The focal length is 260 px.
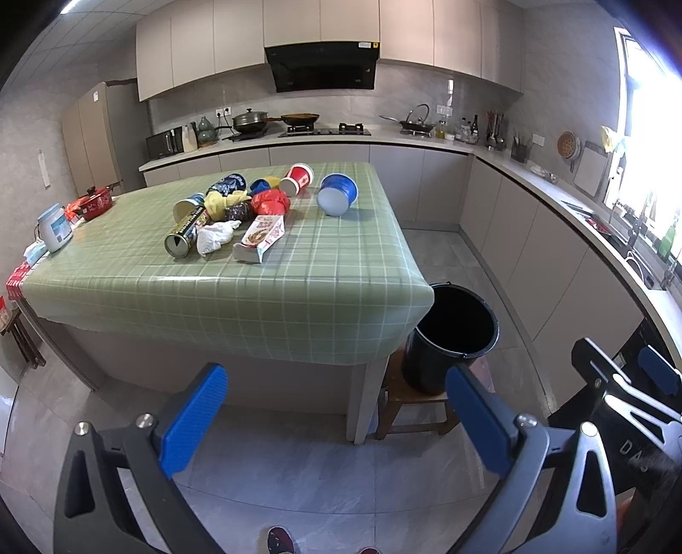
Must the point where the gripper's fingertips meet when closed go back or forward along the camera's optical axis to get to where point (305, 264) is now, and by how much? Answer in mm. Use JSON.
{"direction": "forward", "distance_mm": 268}

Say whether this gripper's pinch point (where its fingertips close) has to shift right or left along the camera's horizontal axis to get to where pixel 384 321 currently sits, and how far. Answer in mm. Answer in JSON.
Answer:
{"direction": "right", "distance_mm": 77}

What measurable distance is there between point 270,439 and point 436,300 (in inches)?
33.86

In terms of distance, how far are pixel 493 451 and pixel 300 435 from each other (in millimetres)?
1084

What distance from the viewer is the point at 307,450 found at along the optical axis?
0.927 meters

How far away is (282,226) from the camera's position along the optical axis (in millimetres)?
457

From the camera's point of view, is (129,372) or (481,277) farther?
(481,277)

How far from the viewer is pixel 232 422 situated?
1.003 metres

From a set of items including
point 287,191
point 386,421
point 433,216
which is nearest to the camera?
point 287,191

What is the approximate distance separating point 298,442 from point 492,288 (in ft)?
5.192

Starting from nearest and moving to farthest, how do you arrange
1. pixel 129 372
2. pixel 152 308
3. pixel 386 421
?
pixel 152 308 < pixel 386 421 < pixel 129 372

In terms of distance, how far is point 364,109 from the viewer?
1956 mm

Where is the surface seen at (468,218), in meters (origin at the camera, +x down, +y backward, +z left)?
(-0.606, -1.935, -1.140)

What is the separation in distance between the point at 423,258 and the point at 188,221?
1.741 meters

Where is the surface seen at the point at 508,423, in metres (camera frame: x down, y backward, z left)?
(0.044, -0.064, -0.058)

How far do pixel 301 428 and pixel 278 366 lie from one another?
15.93 inches

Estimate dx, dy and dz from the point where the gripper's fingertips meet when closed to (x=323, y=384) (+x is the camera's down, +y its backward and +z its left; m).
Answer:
(0.291, -0.736, 0.032)

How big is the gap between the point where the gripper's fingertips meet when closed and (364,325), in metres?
0.256

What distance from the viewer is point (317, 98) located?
190.0 centimetres

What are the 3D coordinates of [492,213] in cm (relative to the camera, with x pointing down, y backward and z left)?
(-54.9, -154.8, -112.9)

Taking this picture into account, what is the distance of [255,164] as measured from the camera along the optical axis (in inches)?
72.62

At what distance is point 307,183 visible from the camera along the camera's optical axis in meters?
0.638

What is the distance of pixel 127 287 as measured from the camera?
1.244 ft

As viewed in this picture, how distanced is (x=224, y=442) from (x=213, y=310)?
2.883 ft

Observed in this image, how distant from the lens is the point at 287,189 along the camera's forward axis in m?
0.602

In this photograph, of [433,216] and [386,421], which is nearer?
[386,421]

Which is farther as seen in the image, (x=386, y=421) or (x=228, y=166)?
(x=228, y=166)
